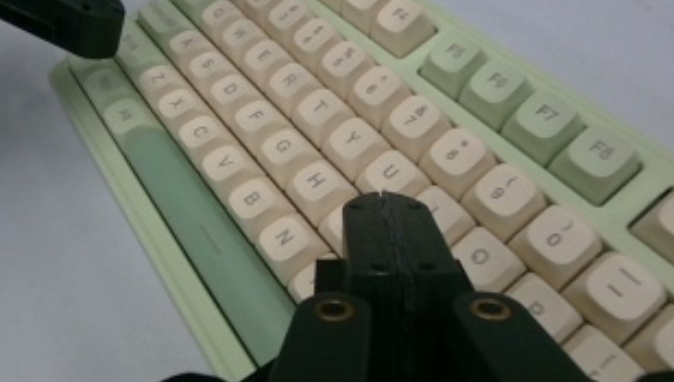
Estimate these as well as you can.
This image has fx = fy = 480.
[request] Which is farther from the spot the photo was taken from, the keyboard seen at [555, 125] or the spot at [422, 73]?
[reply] spot at [422, 73]
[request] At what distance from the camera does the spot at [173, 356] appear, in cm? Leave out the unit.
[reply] 16.0
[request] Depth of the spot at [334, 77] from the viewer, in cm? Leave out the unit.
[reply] 17.2
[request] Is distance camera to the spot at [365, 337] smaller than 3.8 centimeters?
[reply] no
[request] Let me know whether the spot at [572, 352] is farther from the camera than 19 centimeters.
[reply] no
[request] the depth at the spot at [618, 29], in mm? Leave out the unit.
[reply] 206
